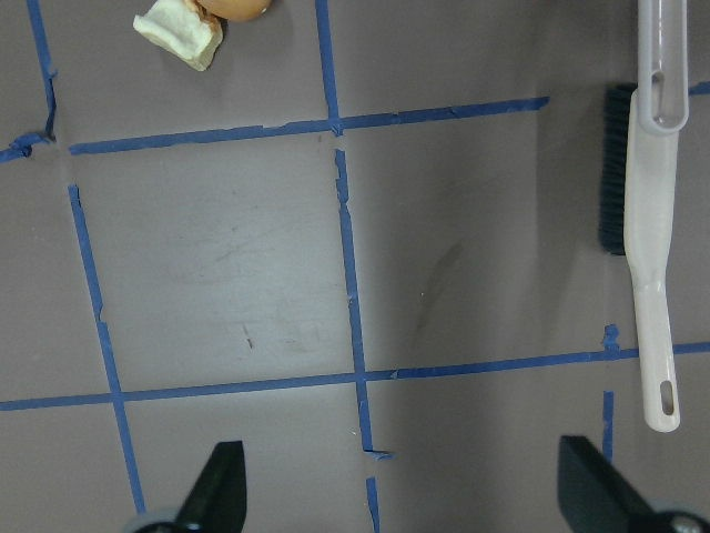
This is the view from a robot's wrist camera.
Q1. Can you tell how far the point at (x=560, y=323) is from the camera? I need it in millimetres. No need to be exact. Write numbers in words.
A1. Four hundred eighty-seven millimetres

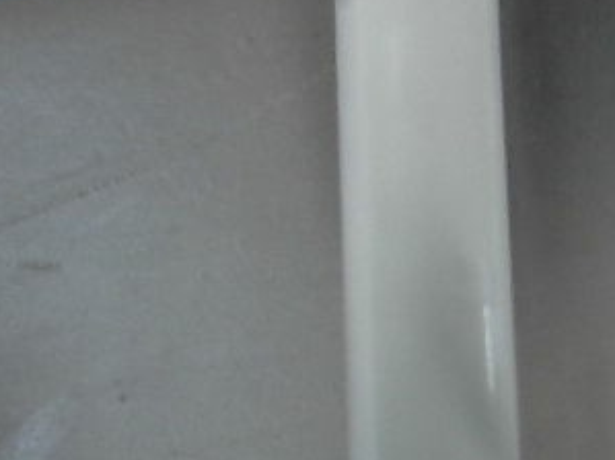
Q2. Can you tell how far the point at (x=418, y=440) is from the camera? I need it in millimetres. No need to be exact. Write numbers in words.
A2. One hundred twenty-five millimetres

